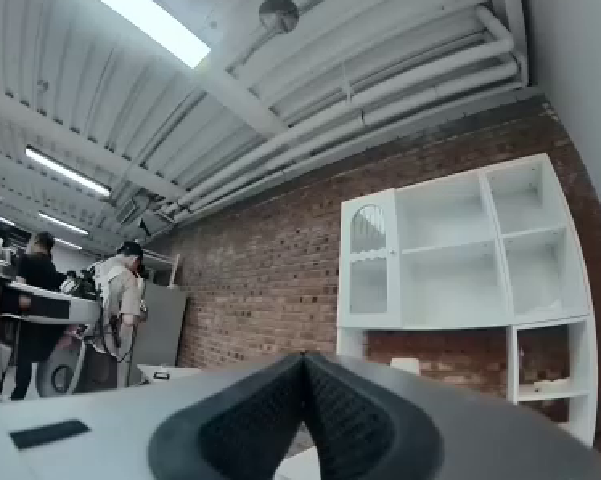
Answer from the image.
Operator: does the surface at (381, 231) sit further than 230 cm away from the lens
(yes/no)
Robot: No
